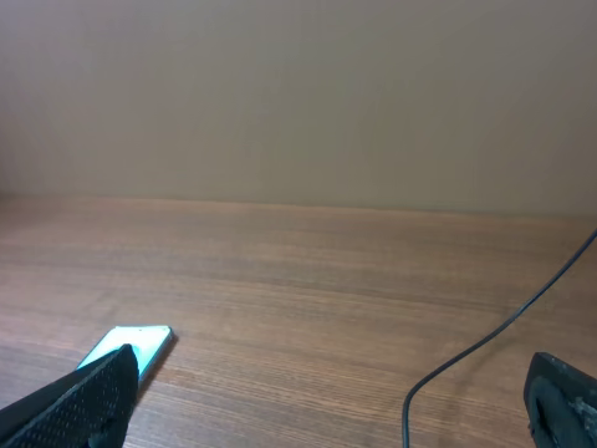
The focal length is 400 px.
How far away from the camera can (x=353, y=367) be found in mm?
340

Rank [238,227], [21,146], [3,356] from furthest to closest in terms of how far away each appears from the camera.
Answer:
[21,146] → [238,227] → [3,356]

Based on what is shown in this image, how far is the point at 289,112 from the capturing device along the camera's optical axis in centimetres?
61.8

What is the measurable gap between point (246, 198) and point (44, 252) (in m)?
0.310

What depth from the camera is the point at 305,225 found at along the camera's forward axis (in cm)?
60.4

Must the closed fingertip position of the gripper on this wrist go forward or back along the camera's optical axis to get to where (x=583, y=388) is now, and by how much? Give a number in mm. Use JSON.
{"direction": "back", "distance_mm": 25}

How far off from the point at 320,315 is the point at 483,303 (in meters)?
0.166

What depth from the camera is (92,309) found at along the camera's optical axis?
0.468 metres

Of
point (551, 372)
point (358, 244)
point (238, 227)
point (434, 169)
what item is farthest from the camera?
point (238, 227)

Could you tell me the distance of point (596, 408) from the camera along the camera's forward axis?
0.216 feet

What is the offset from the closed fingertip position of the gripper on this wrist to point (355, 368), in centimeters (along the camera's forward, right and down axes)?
(24.4, 4.1, 8.8)

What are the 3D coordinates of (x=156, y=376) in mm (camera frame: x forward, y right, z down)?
(362, -123, 133)

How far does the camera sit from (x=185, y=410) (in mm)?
324

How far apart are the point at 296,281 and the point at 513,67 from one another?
37.9cm

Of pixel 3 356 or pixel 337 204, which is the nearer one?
pixel 3 356

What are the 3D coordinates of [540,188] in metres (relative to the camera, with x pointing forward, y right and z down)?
(0.535, 0.338, -0.050)

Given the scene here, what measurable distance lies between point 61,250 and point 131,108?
26.4 centimetres

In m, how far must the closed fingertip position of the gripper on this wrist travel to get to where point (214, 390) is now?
0.275

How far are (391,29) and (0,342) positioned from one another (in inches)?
22.54

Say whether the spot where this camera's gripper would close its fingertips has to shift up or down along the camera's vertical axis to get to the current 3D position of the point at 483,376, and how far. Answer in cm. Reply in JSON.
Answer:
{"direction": "down", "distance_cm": 8.8}

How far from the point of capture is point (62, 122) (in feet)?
2.572

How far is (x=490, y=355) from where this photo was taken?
33.0 cm

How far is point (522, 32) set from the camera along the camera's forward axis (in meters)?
0.466

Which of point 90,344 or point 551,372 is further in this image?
point 90,344

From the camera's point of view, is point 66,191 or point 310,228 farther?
point 66,191

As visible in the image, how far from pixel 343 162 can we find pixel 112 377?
561 mm

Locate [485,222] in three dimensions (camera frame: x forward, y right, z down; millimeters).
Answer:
(547, 264, -3)
